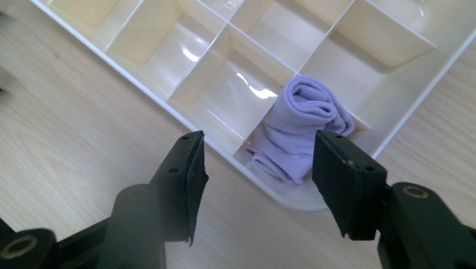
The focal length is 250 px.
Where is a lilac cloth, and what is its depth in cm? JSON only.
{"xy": [307, 111], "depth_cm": 13.6}
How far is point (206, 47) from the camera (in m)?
0.21
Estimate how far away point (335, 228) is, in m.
0.20
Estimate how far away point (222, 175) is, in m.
0.21
